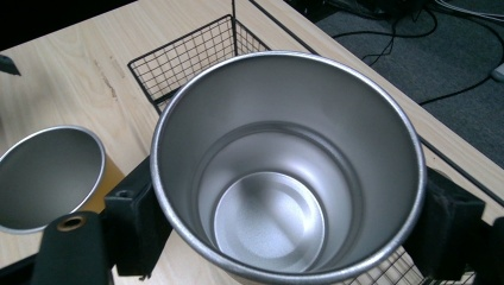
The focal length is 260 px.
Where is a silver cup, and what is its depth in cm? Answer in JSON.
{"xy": [288, 166], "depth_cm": 12.3}
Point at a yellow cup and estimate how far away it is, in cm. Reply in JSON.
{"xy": [60, 173], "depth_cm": 24.0}
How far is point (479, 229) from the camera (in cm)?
6.3
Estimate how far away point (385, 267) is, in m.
0.256
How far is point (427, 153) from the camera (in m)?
0.319
